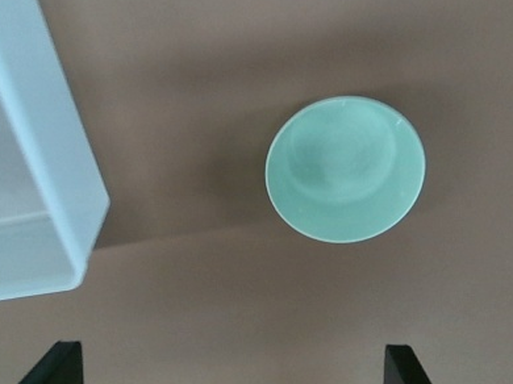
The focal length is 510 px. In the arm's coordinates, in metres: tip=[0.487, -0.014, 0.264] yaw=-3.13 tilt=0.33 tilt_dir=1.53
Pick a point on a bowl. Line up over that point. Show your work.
Bowl: at (345, 170)
Going straight down, the gripper lands at: (259, 99)
Error right in the image ≈ 0.071 m
Error up in the image ≈ -0.065 m
Image right, in the arm's axes = (cos(yaw), sin(yaw)) = (cos(-3.13), sin(-3.13)) = (-1.000, -0.012)
Image up, in the arm's axes = (-sin(yaw), cos(yaw)) = (0.012, -1.000)
Move = error right × image right + error up × image up = 0.071 × (-1.000, -0.012) + (-0.065) × (0.012, -1.000) = (-0.072, 0.064) m
New position = tip + move = (0.487, -0.014) + (-0.072, 0.064) = (0.415, 0.050) m
Distance to move = √((-0.072)² + 0.064²) = 0.096 m
Lined up before moving (within 0.02 m)? 0.096 ≥ 0.02, so no
